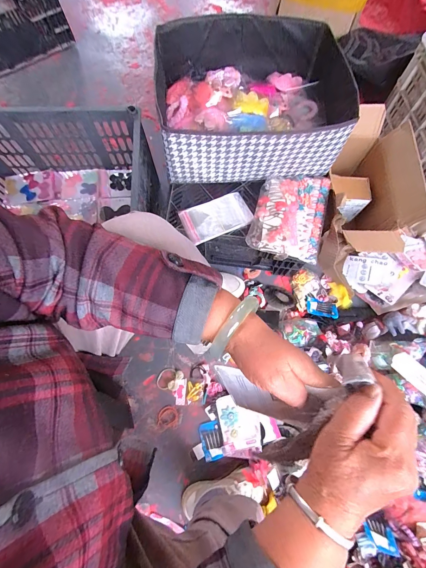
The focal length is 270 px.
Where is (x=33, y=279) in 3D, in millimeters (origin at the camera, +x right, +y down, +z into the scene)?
(-154, -3, 241)

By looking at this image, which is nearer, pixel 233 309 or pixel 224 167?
pixel 233 309

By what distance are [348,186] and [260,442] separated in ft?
2.36

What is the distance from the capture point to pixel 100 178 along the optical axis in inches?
33.81

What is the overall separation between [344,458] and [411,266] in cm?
76.4

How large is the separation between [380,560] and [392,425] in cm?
68.4

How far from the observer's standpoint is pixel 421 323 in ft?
2.35

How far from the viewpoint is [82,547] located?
0.19 metres

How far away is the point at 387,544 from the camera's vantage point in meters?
0.58

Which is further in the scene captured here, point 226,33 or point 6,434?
point 226,33

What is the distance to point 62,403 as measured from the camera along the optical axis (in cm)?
23.3

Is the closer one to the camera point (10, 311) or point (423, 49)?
point (10, 311)

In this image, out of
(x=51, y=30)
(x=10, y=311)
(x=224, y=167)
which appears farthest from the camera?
(x=51, y=30)

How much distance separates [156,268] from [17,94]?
138.9 centimetres

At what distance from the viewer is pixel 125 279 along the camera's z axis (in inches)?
10.57

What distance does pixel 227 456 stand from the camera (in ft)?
2.23

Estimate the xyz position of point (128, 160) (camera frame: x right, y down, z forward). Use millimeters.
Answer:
(-260, -380, 855)

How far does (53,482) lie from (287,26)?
91.6 centimetres

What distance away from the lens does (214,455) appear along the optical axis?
0.69 metres

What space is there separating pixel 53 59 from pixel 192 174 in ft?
3.29

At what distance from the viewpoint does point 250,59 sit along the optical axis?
0.69m

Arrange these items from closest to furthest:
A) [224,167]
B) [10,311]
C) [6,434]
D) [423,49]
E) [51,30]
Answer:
[6,434], [10,311], [224,167], [423,49], [51,30]

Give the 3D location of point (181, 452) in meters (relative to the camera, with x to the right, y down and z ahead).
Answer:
(-0.080, 0.431, 0.700)
